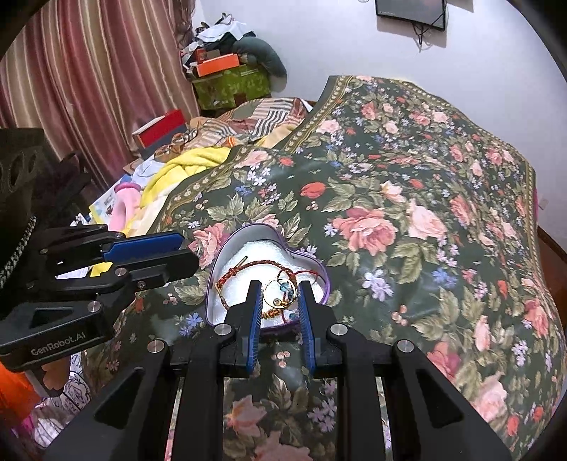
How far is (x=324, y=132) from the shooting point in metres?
0.448

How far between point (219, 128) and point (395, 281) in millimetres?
851

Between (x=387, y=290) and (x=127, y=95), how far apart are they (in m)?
1.846

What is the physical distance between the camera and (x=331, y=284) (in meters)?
0.184

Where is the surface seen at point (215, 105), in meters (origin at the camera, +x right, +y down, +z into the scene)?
(-0.455, -0.966, 1.393)

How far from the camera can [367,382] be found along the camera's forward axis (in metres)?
0.050

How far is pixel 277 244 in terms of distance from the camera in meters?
0.197

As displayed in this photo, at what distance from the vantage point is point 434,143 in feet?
1.301

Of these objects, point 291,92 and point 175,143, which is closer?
point 175,143

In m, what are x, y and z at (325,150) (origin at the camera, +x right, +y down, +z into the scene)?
(0.103, -0.174, 0.426)

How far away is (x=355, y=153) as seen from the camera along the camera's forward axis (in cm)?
42.4

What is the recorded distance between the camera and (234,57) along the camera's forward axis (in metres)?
1.047

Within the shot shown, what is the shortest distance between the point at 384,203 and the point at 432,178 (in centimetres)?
16.1

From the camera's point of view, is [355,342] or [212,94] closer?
[355,342]

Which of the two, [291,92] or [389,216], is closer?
[389,216]

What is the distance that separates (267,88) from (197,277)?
1714 millimetres

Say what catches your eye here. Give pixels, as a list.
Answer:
- smaller ring (279, 292)
- thin red string bracelet (305, 272)
- braided red-and-gold cord bracelet (241, 267)

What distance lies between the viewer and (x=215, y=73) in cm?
113.4
